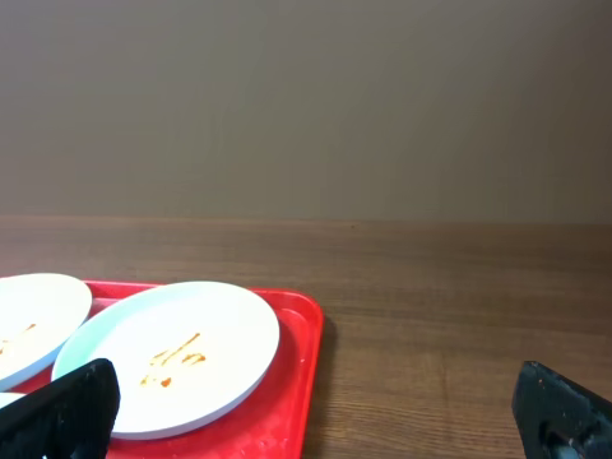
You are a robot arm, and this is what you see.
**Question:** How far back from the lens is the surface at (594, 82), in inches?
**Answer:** 20.0 inches

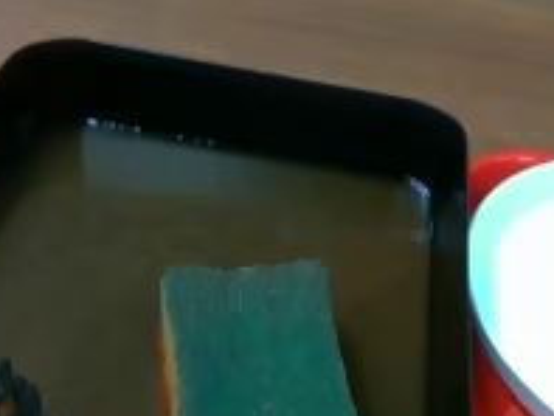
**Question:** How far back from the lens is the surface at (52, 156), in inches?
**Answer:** 15.8 inches

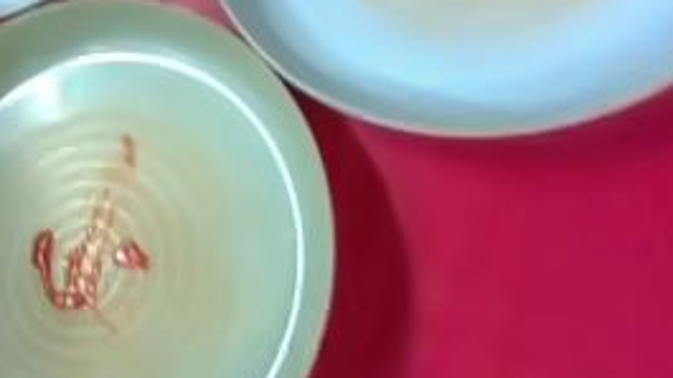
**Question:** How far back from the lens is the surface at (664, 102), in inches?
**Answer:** 9.7 inches

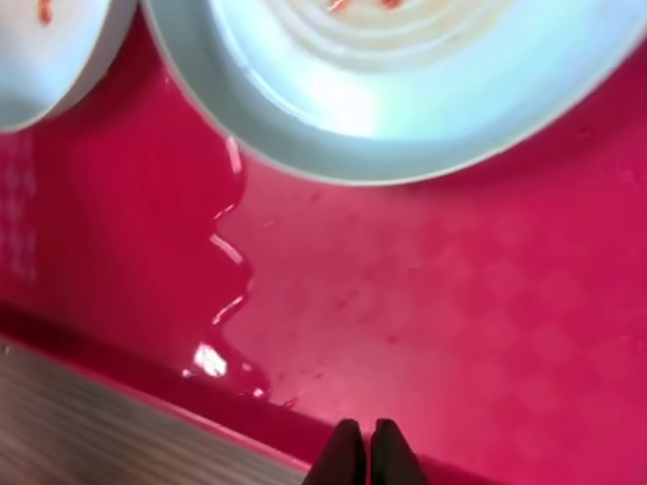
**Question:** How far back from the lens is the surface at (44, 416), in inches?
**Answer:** 12.5 inches

